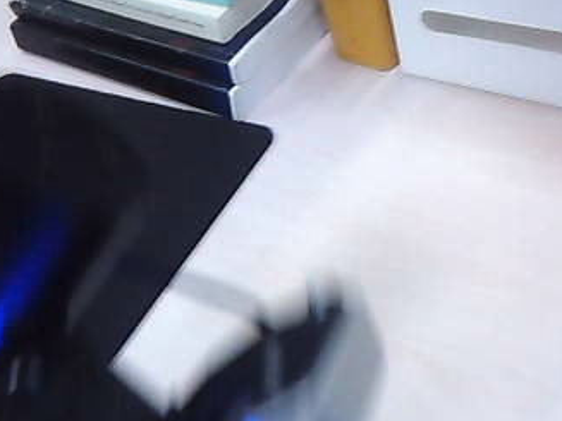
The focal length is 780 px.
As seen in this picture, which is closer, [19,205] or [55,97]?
[19,205]

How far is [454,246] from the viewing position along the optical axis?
49.6 centimetres

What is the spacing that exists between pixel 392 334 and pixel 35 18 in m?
0.483

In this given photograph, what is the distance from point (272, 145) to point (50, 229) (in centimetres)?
37.6

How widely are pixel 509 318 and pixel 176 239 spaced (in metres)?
0.237

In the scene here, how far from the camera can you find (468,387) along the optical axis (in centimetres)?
42.9

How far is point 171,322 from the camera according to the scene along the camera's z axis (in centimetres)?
51.4

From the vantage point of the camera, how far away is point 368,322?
47.5cm

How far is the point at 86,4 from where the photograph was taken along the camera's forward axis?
0.708 metres

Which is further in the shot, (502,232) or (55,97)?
(502,232)

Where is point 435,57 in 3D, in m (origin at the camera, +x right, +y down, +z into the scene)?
(0.115, -0.114, 0.585)

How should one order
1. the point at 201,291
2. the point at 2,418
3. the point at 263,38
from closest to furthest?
1. the point at 2,418
2. the point at 201,291
3. the point at 263,38

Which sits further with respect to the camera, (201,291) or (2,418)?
(201,291)

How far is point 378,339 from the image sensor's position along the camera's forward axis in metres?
0.464

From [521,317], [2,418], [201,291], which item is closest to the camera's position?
[2,418]

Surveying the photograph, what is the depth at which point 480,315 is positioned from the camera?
45.7 centimetres

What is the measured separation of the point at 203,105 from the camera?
648mm

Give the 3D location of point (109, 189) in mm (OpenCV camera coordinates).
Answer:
(-54, -6, 246)

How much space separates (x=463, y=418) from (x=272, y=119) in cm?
29.8

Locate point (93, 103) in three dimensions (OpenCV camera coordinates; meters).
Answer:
(-0.167, -0.095, 0.701)

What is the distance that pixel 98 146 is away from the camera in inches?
10.38

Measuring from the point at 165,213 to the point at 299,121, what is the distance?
0.425ft

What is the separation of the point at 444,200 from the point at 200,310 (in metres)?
0.178
